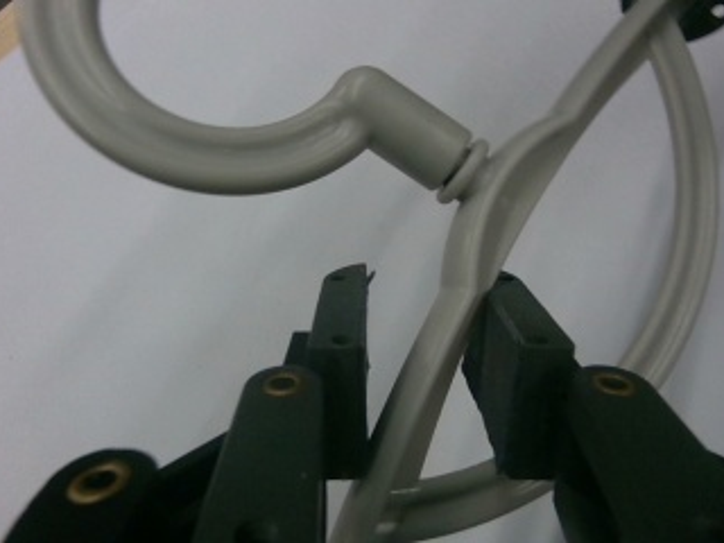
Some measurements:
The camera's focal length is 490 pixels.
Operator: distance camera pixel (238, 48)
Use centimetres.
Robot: 30.2
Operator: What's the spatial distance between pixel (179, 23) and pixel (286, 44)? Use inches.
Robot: 3.2
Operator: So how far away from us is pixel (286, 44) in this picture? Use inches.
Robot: 11.7
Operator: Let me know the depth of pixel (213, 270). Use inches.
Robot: 9.0
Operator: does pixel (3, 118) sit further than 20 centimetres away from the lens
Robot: yes
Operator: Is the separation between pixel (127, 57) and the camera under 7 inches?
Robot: no
